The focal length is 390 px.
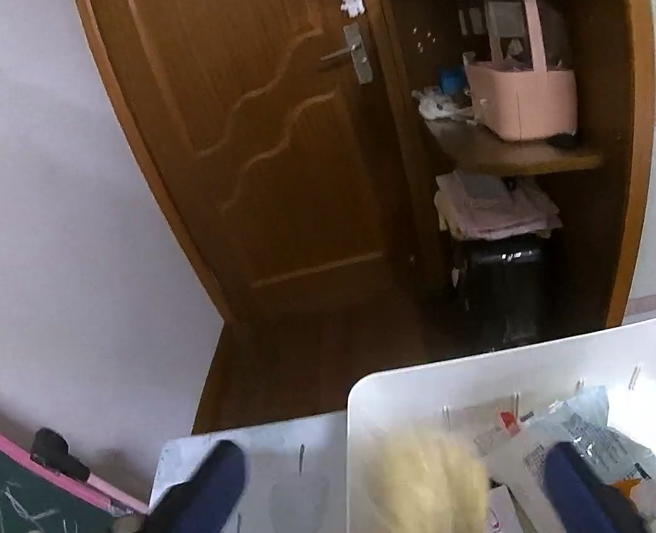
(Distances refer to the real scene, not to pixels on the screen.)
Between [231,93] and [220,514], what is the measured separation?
1214mm

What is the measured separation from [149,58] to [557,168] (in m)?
1.18

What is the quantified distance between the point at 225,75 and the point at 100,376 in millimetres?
910

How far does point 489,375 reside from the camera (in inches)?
10.10

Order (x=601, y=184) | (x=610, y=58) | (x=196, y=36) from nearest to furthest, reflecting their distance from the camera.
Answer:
(x=610, y=58), (x=601, y=184), (x=196, y=36)

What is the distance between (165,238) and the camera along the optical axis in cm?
131.0

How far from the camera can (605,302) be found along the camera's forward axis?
2.213 feet

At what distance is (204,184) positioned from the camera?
1.27m

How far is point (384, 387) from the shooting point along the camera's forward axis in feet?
0.88

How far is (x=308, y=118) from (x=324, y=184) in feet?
0.75

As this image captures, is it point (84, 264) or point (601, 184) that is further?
point (84, 264)

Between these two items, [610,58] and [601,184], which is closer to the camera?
[610,58]

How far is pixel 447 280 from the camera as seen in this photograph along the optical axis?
138.1 centimetres

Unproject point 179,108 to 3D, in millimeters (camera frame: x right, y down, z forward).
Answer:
(-490, -523, 1127)

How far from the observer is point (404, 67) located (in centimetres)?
101.1

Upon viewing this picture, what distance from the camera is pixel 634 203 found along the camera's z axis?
0.53 meters

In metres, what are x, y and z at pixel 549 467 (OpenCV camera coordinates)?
(0.061, 0.055, 0.085)

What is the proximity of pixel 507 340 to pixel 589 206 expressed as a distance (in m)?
0.52

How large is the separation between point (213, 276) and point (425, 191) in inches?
33.39

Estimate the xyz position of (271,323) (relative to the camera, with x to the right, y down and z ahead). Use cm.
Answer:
(-23.6, 23.1, 159.4)

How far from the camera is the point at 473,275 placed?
37.68 inches

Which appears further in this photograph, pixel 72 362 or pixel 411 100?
pixel 411 100

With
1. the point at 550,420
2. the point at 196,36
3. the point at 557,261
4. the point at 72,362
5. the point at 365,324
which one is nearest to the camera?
the point at 550,420
